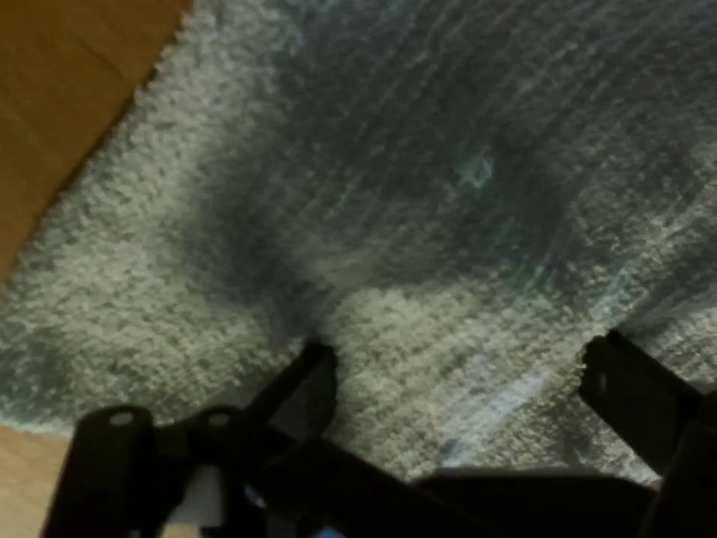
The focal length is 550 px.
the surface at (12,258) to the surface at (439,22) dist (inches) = 4.5
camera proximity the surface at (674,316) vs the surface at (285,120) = surface at (285,120)
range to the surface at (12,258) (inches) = 5.1
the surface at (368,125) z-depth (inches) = 4.9
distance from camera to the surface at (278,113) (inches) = 4.8
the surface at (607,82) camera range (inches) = 5.1
